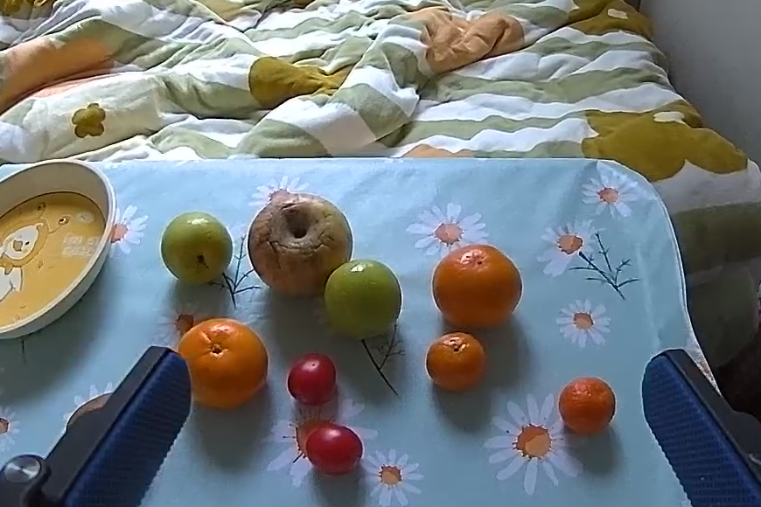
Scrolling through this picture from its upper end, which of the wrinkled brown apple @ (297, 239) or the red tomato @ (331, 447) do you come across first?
the wrinkled brown apple

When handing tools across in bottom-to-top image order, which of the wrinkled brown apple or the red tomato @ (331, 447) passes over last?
the wrinkled brown apple

